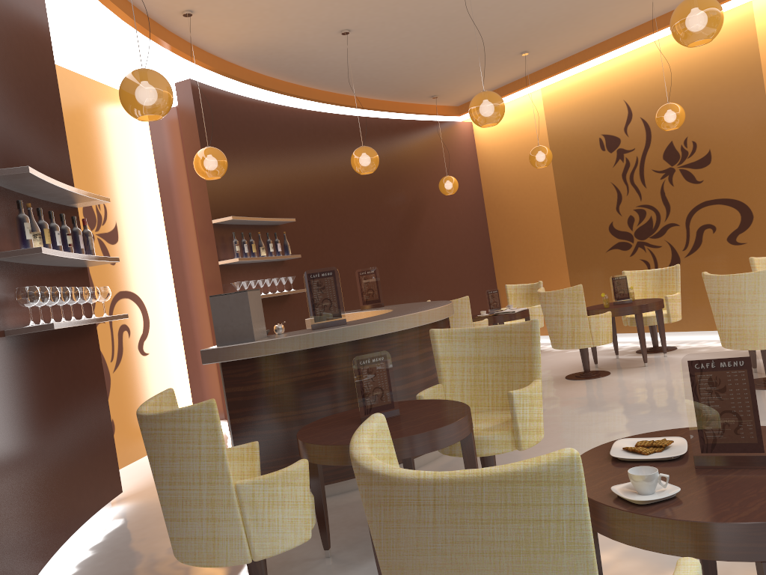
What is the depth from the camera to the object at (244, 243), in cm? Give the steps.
Edge pixels: (242, 232), (247, 257)
Actual span across the view ≈ 27.6 cm
Span in pixels = sqrt((247 - 242)^2 + (257 - 232)^2) = 25 px
Focal length ≈ 660 px
Distance = focal length * actual span / span in pixels = 660 * 27.6 / 25 = 728.6 cm
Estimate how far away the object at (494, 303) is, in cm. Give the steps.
Edge pixels: (490, 289), (493, 313)
Actual span across the view ≈ 33.6 cm
Span in pixels = sqrt((493 - 490)^2 + (313 - 289)^2) = 24 px
Distance = focal length * actual span / span in pixels = 660 * 33.6 / 24 = 924.0 cm
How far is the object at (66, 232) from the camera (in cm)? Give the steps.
Edge pixels: (63, 213), (68, 252)
Actual span across the view ≈ 25.8 cm
Span in pixels = sqrt((68 - 63)^2 + (252 - 213)^2) = 39 px
Distance = focal length * actual span / span in pixels = 660 * 25.8 / 39 = 436.6 cm
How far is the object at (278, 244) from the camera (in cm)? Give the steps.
Edge pixels: (276, 232), (279, 256)
Actual span across the view ≈ 27.9 cm
Span in pixels = sqrt((279 - 276)^2 + (256 - 232)^2) = 24 px
Distance = focal length * actual span / span in pixels = 660 * 27.9 / 24 = 767.2 cm
